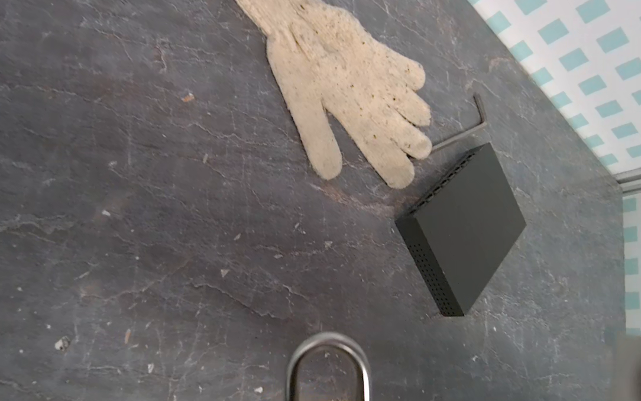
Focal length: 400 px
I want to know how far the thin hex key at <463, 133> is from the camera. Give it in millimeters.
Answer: around 449 millimetres
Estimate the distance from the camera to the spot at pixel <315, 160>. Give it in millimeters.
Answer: around 318 millimetres
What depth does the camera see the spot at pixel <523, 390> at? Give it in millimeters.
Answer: around 424 millimetres
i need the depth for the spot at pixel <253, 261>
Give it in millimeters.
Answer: around 273 millimetres
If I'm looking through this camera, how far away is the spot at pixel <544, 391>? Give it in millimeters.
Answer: around 448 millimetres
